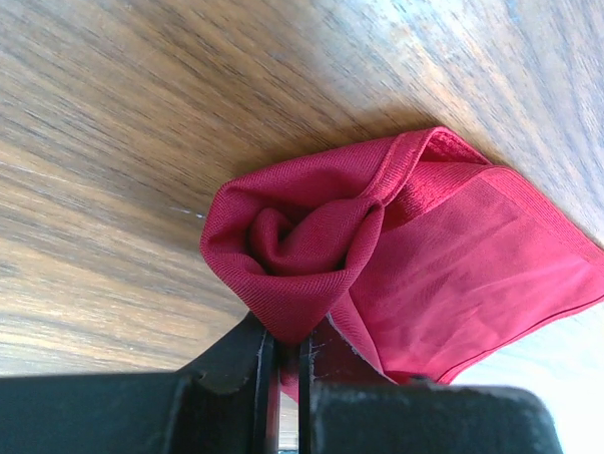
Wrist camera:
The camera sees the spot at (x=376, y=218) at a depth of 11 centimetres.
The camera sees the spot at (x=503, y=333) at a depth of 24 centimetres.
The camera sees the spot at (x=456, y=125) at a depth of 11 centimetres.
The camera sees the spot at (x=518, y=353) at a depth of 29 centimetres.
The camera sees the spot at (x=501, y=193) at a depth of 14 centimetres.
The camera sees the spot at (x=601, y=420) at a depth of 60 centimetres.
